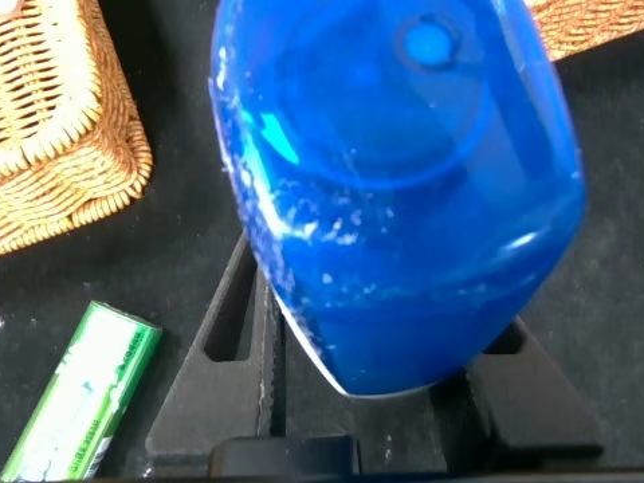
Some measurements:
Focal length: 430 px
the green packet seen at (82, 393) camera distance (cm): 16
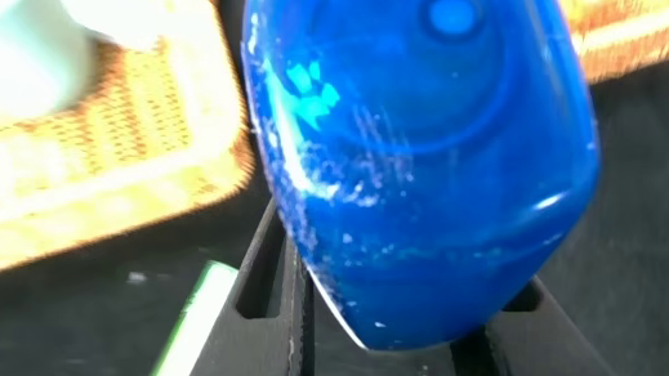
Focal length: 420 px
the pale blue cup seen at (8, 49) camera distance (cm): 20
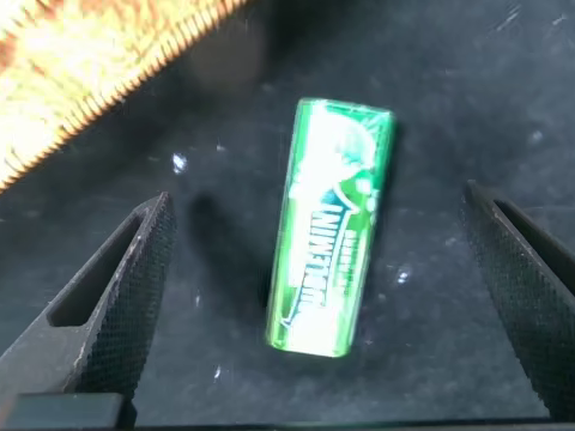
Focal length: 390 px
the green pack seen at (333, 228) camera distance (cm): 12
